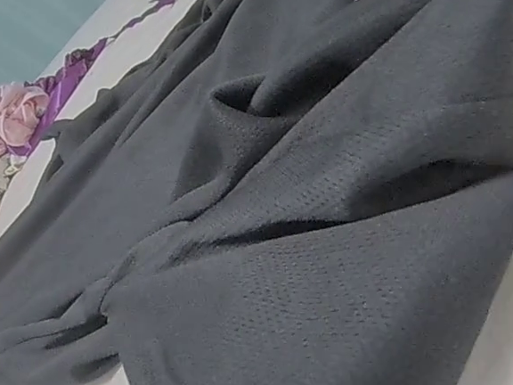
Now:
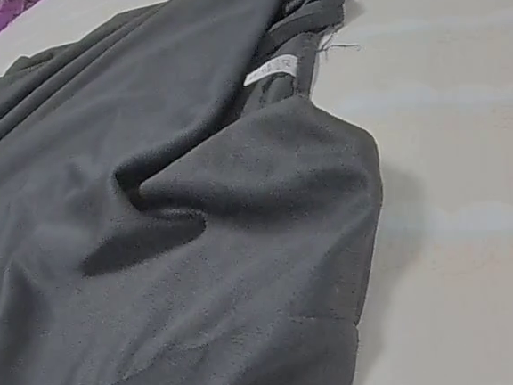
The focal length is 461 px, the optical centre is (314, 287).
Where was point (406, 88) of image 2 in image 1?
out of view
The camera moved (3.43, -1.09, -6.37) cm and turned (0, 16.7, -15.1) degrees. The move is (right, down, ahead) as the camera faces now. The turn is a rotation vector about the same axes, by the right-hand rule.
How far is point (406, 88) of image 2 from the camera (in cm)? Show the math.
In image 1: out of view, so can't triangulate
Estimated depth ≈ 22.3 cm
